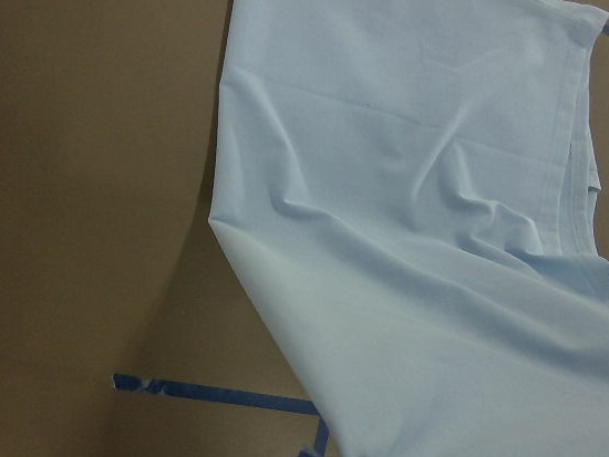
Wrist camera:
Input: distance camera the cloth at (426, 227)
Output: 43.2 cm.
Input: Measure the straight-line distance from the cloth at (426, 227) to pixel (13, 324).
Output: 31.2 cm.
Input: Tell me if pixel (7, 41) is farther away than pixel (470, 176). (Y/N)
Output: N.
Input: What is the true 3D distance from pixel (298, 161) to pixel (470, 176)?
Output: 15.8 cm.
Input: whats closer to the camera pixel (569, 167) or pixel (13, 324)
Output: Pixel (13, 324).
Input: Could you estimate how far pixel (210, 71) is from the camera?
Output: 37.7 cm.
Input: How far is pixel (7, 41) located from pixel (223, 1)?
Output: 14.8 cm.
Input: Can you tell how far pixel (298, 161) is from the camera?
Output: 39.5 cm.
